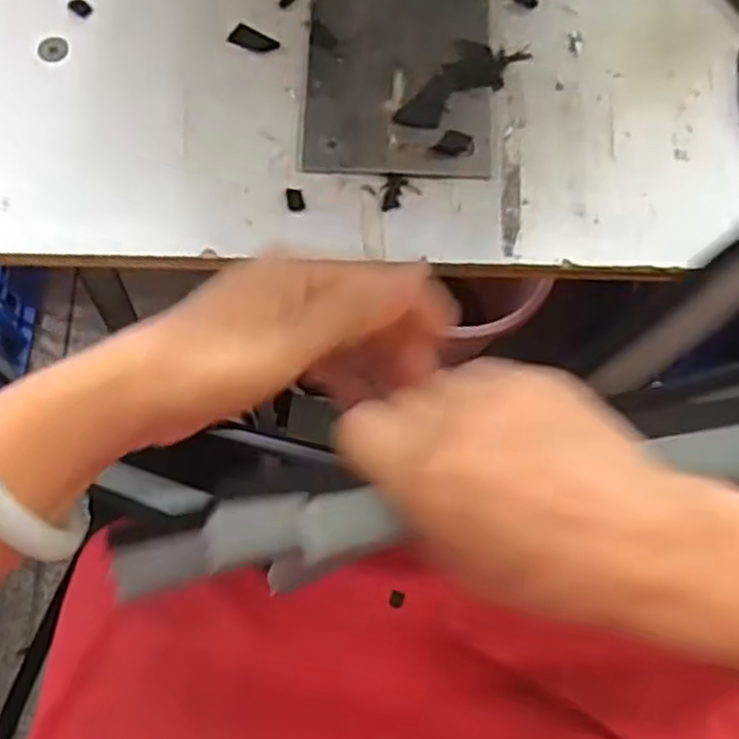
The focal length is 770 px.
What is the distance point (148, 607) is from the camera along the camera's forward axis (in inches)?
18.08

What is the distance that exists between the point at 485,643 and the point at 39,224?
0.35 m

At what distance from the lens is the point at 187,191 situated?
38.0cm

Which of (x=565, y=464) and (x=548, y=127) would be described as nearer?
(x=565, y=464)

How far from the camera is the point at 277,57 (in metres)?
0.41

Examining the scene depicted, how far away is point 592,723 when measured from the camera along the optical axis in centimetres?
42.3

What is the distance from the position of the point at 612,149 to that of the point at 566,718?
30.7cm

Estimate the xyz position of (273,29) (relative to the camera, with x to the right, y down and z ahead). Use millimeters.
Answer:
(-51, -176, 413)

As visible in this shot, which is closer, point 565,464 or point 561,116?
point 565,464

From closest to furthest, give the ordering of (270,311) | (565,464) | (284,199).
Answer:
(565,464) < (270,311) < (284,199)

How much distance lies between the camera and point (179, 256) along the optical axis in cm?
36.7

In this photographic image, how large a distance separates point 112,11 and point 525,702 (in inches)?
17.43

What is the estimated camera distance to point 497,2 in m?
0.42

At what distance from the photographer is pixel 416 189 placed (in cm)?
38.3

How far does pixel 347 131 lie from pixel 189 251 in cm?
9.9

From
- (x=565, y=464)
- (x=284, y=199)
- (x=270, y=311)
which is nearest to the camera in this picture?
(x=565, y=464)

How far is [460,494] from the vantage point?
0.26 metres

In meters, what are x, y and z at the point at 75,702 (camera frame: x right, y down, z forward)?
(-0.171, 0.193, 0.432)

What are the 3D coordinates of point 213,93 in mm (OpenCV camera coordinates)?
(-80, -139, 399)

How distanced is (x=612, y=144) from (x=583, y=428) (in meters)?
0.19

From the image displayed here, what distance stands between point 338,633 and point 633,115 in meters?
0.34

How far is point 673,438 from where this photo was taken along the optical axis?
0.31m
